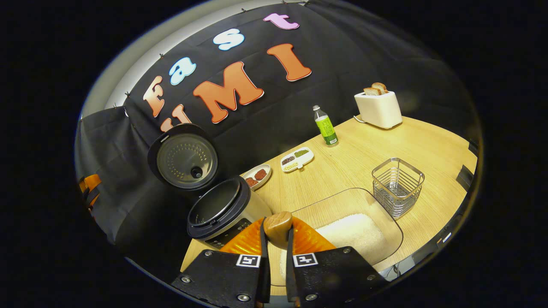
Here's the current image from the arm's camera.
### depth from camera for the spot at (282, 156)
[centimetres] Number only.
83.5

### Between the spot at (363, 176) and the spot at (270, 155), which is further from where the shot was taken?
spot at (270, 155)

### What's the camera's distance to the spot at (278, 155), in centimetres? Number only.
90.8

